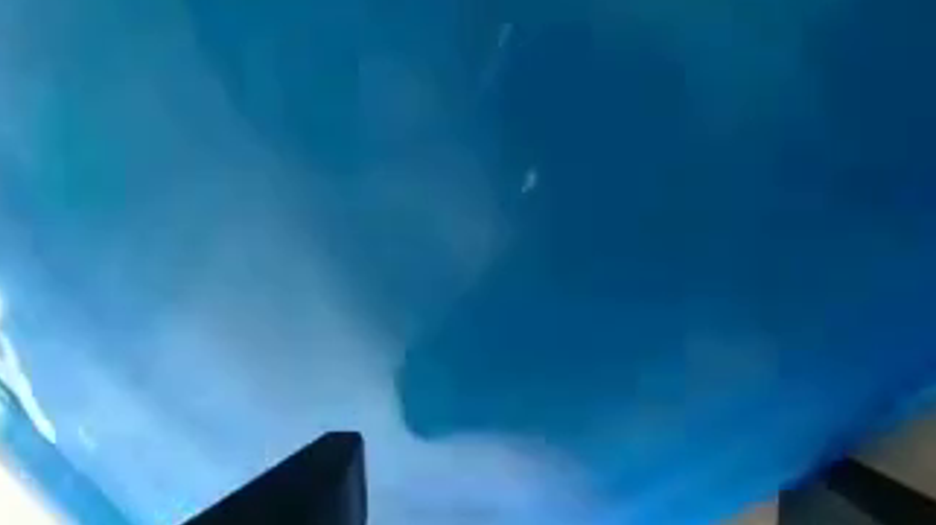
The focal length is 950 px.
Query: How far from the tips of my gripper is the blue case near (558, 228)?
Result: Approx. 3.1 centimeters
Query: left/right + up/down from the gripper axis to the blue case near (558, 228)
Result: Left: 0.4 centimeters, then up: 2.7 centimeters
